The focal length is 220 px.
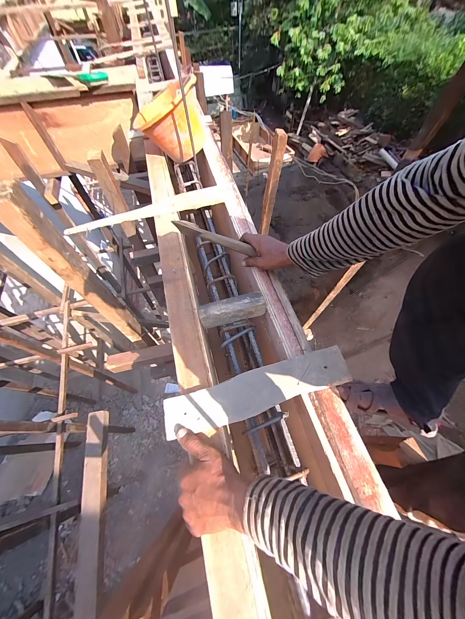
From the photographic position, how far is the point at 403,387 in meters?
0.51

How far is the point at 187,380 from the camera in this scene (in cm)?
42.8

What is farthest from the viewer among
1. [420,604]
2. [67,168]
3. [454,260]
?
[67,168]

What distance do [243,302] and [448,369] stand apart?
0.43 m

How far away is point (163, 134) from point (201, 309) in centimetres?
64.1

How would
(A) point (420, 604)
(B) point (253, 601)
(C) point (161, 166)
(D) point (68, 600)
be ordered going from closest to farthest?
(A) point (420, 604)
(B) point (253, 601)
(C) point (161, 166)
(D) point (68, 600)

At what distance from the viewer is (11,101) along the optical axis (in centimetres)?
113.9

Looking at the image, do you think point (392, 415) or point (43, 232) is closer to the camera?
point (43, 232)

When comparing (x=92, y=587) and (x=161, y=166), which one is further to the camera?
(x=92, y=587)

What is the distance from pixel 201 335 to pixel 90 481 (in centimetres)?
160.7

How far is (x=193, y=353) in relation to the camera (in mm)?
448

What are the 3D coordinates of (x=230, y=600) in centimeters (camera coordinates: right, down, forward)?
(-0.3, 38.3, 28.8)

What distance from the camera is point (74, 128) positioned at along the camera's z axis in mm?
1331

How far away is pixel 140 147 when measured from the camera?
1340mm

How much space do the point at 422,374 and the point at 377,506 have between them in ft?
0.94

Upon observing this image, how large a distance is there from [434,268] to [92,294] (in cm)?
72.0

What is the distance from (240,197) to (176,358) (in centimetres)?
52.6

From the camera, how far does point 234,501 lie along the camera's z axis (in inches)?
11.26

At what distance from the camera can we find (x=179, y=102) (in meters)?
0.64

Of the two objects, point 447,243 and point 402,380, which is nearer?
point 447,243

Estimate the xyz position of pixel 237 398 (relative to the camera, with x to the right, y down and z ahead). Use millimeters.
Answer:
(8, 160, 393)

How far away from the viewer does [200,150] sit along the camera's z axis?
0.81m

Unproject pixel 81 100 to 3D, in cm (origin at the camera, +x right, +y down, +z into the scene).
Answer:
(-84.0, -115.9, 121.8)
